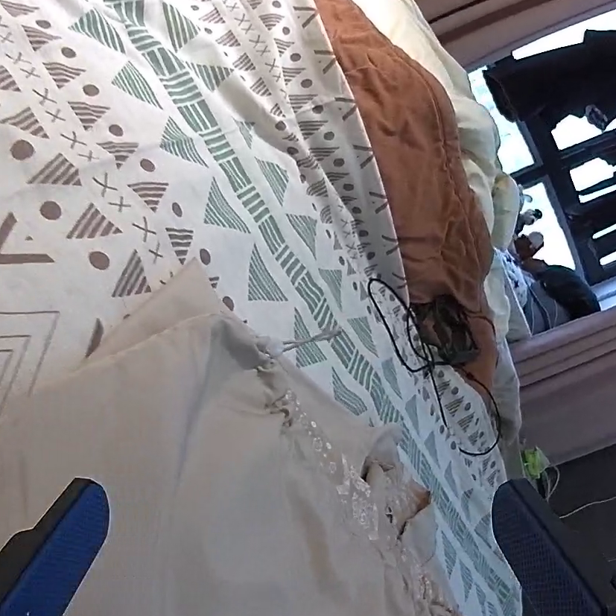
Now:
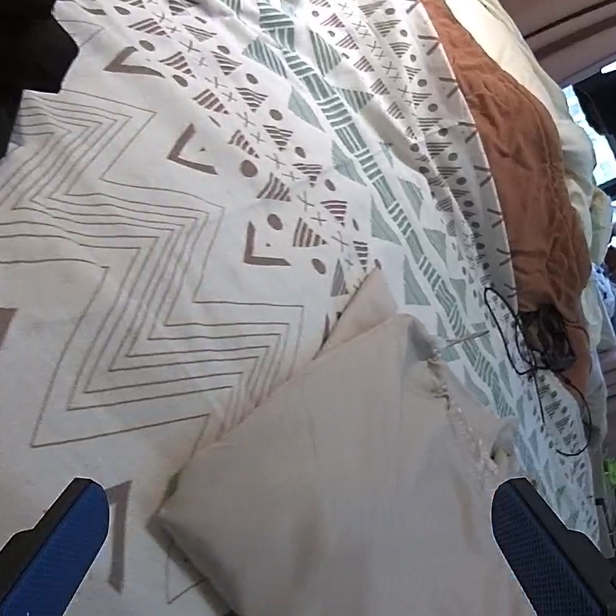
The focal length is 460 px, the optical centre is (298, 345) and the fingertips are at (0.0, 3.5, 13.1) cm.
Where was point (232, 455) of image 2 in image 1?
out of view
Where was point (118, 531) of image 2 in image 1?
out of view
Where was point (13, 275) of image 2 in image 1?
out of view
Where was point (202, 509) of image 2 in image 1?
out of view
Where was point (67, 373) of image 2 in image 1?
out of view
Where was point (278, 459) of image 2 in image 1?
out of view
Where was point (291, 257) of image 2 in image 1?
[59, 251]
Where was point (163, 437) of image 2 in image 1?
out of view
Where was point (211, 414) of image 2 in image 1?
out of view
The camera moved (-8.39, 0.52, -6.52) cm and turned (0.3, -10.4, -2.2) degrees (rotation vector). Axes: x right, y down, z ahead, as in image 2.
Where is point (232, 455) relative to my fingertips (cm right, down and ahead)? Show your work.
In image 1: out of view, so can't triangulate
Estimated depth ≈ 19.9 cm
Right of the camera = (x − centre x) × depth ÷ focal length = (232 − 298) × 19.9 ÷ 460 = -2.9 cm
Down from the camera = (y − centre y) × depth ÷ focal length = (455 − 345) × 19.9 ÷ 460 = 4.8 cm
From the fingertips = (right, down, depth) − fingertips = (-2.9, 4.8, 19.9) − (0.0, 3.5, 13.1) = (-2.9, 1.3, 6.8) cm
Between the fingers? no
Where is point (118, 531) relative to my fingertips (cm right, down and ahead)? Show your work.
In image 1: out of view, so can't triangulate
Estimated depth ≈ 15.6 cm
Right of the camera ≈ -6.9 cm
Down from the camera ≈ 7.1 cm
From the fingertips = (right, down, depth) − fingertips = (-6.9, 7.1, 15.6) − (0.0, 3.5, 13.1) = (-6.9, 3.6, 2.5) cm
Between the fingers? no
